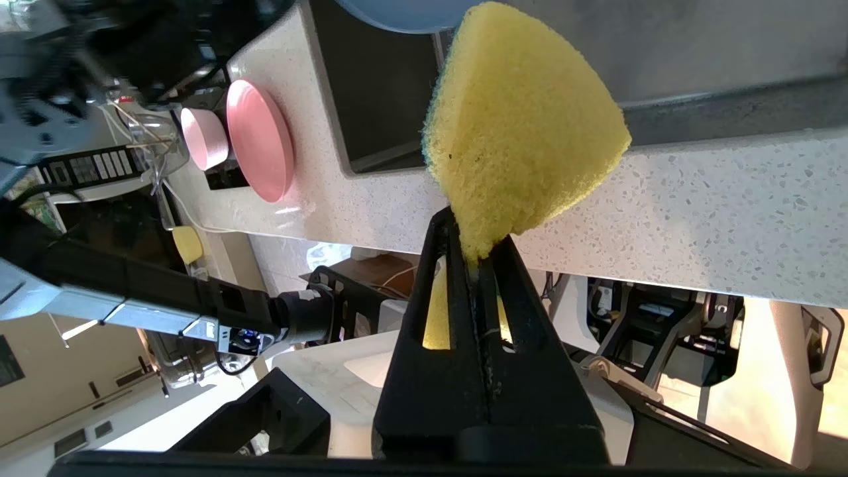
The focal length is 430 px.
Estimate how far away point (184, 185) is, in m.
1.206
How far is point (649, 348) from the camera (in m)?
0.946
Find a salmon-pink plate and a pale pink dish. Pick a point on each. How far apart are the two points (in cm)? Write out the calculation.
Salmon-pink plate: pixel (260, 150), depth ≈ 72.3 cm
Pale pink dish: pixel (201, 138), depth ≈ 81.2 cm
Gap across the image ≈ 15.2 cm
Depth gap = 81.2 - 72.3 = 8.9 cm
Straight-line distance = sqrt(gap across the image^2 + depth gap^2) = sqrt(15.2^2 + 8.9^2) = 17.6 cm
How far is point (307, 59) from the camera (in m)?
0.567
